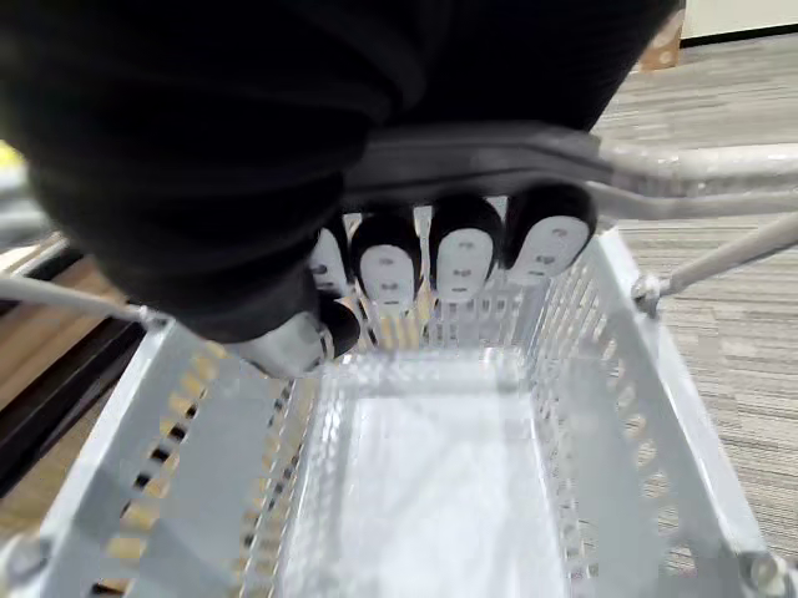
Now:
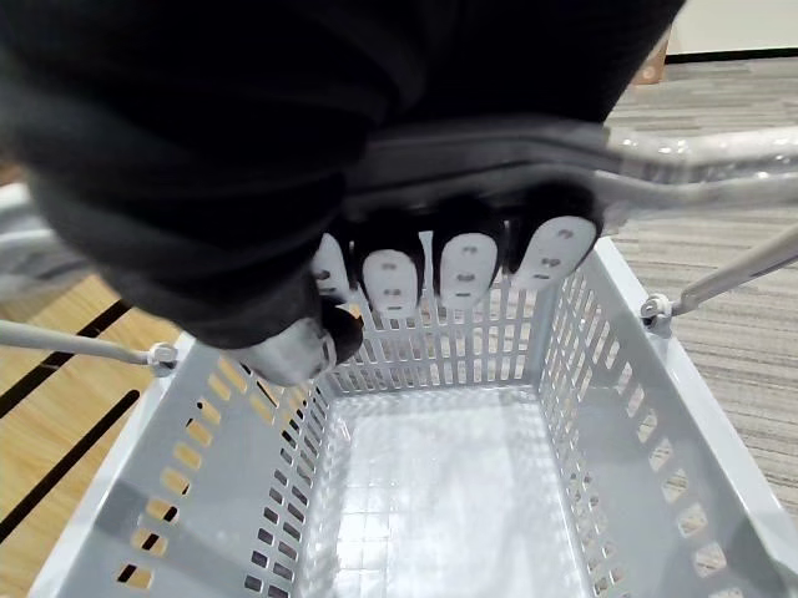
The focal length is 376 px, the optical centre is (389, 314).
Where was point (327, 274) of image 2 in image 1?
on the gripper
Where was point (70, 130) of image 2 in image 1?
on the gripper
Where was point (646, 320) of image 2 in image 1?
moved
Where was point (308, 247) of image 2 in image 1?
on the gripper
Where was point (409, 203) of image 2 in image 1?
on the gripper
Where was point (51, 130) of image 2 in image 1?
on the gripper
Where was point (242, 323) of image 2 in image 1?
on the gripper
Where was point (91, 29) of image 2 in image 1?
on the gripper
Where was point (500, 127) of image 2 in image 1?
on the gripper
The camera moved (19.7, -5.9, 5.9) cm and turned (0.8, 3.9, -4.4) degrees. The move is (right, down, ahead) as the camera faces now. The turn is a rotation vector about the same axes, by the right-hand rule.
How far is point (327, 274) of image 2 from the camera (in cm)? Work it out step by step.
In image 1: it moves with the camera, so can't triangulate
Depth: about 9.3 cm
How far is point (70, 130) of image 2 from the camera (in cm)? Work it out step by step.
In image 1: it moves with the camera, so can't triangulate
Depth: about 4.2 cm
